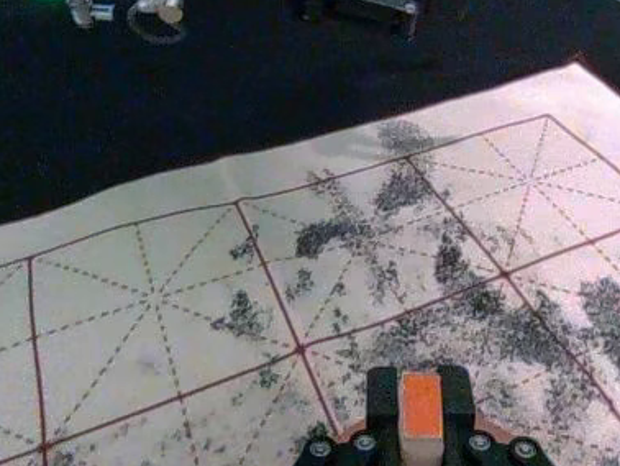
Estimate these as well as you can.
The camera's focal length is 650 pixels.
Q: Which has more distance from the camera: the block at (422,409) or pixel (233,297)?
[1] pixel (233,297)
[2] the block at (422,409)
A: 1
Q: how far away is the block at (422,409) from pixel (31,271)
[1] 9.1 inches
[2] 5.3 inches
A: 1
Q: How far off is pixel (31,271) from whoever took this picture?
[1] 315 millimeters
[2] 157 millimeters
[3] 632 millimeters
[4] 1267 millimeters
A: 1
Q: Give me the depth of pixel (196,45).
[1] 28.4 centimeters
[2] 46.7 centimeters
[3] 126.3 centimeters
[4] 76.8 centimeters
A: 2
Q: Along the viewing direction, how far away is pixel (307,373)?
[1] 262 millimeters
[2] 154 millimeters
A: 1
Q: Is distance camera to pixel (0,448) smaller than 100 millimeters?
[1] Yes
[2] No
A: 2
